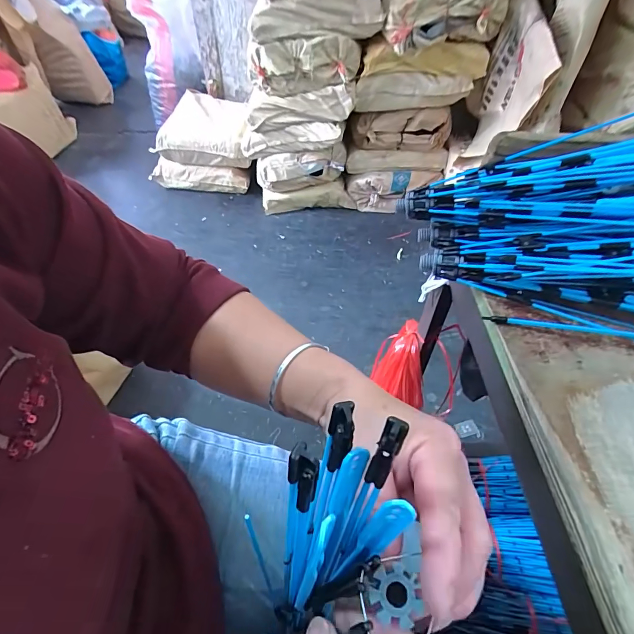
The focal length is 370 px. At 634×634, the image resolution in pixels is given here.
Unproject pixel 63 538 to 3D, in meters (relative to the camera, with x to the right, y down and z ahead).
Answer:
(-0.098, 0.086, 0.144)

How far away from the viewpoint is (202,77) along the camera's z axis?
237.8 cm

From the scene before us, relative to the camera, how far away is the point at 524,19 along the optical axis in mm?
1236

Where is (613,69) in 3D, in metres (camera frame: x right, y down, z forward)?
(1.036, -0.865, 1.296)

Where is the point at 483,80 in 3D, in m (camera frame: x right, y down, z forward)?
(0.646, -0.918, 1.438)

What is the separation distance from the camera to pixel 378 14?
138.6 centimetres

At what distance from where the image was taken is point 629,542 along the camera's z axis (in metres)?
0.205

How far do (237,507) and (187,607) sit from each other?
8.2 cm

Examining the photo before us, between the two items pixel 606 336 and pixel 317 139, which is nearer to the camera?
pixel 606 336

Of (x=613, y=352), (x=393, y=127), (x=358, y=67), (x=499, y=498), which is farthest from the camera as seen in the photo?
(x=393, y=127)

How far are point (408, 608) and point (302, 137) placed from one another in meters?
1.800

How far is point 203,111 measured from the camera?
6.804 feet

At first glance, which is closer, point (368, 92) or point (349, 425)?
point (349, 425)

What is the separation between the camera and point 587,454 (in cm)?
23.8

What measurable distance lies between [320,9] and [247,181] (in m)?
0.872

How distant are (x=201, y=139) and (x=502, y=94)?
138.5 centimetres

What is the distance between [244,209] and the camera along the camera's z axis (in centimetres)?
196.5

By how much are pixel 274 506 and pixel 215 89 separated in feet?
8.551

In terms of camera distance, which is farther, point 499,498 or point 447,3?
point 447,3

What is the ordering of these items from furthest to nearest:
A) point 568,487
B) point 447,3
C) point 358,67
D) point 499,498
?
point 358,67 → point 447,3 → point 499,498 → point 568,487

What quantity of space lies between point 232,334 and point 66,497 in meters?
0.139

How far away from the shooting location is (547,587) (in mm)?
681

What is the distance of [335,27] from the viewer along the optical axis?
1369 mm
